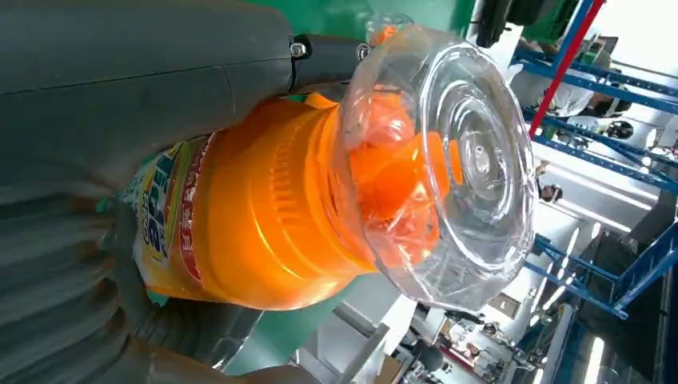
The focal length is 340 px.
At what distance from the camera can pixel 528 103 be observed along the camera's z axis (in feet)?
8.56
